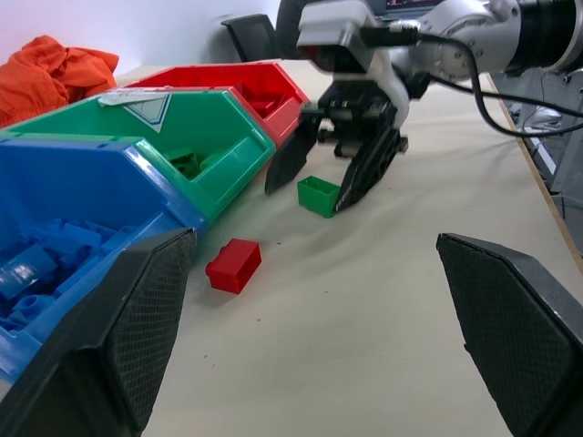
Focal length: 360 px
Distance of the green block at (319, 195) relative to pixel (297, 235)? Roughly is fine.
Between pixel (297, 235) and the green block at (319, 195), the distance is 3 centimeters.
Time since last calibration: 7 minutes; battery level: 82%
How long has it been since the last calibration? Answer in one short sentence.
It has been 7 minutes since the last calibration.
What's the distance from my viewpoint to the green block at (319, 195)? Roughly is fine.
The z-distance from the camera to the green block at (319, 195) is 26 centimeters.
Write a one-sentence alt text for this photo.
A robot arm reaches for a green block on a pale table, with a red block and blue, green and red bins nearby.
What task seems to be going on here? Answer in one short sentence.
Small coloured pieces seem to be getting sorted into bins of the same colour.
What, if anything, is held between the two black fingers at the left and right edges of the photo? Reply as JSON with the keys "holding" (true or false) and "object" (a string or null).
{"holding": false, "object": null}
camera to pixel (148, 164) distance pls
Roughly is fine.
Pixel (148, 164) is at a depth of 22 centimeters.
